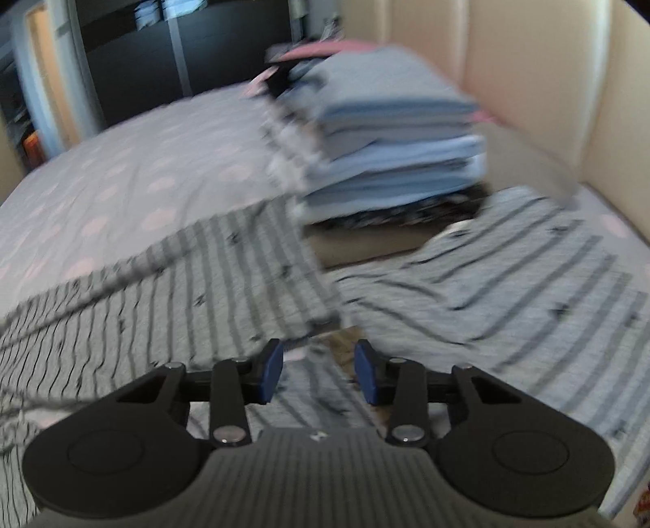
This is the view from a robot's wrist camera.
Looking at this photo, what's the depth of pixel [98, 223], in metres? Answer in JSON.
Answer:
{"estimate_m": 0.491}
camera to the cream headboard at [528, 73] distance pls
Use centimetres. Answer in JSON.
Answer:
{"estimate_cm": 51.6}
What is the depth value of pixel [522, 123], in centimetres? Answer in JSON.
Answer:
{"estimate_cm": 61.9}
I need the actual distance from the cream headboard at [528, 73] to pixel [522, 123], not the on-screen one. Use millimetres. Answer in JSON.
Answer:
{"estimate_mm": 150}
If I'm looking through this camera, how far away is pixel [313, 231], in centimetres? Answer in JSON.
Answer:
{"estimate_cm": 36.1}
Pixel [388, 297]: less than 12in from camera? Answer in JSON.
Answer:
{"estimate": true}
